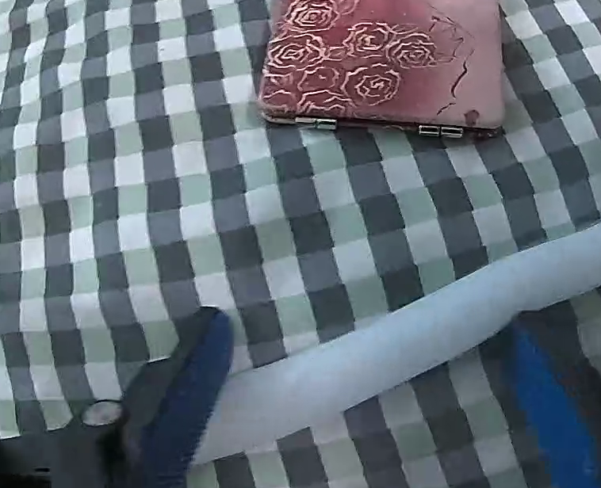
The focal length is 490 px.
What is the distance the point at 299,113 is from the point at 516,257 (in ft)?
0.234

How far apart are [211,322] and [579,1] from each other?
0.157m

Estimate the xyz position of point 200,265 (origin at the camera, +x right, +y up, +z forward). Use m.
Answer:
(-0.027, -0.006, 0.130)

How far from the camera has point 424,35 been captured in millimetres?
130

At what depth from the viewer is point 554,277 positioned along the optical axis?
0.111 metres

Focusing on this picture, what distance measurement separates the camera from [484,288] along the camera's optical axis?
11.4 centimetres

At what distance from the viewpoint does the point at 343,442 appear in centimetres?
11.5

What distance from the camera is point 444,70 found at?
128mm

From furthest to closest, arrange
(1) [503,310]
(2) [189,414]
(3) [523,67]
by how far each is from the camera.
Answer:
(3) [523,67]
(1) [503,310]
(2) [189,414]

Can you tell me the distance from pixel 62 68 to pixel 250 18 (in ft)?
0.232

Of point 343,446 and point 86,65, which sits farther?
point 86,65

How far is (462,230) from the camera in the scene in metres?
0.124

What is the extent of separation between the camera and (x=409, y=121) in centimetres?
12.9

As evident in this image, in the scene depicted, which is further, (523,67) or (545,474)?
(523,67)

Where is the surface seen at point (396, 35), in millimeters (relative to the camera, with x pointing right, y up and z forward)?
(27, 61, 132)

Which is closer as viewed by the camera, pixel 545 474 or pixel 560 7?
pixel 545 474

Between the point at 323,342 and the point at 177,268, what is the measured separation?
4.4 cm

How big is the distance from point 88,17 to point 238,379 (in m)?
0.138

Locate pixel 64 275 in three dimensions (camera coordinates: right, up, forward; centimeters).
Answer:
(-7.0, -1.1, 13.2)

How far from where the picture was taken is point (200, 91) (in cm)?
14.4

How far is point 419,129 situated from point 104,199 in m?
0.094

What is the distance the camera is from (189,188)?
136 mm

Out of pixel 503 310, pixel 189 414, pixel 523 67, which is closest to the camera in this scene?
pixel 189 414
